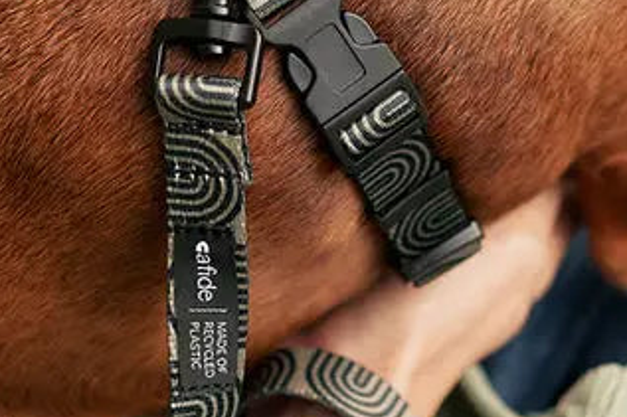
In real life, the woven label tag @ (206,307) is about 4 cm long.
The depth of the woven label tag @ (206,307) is 64 cm.
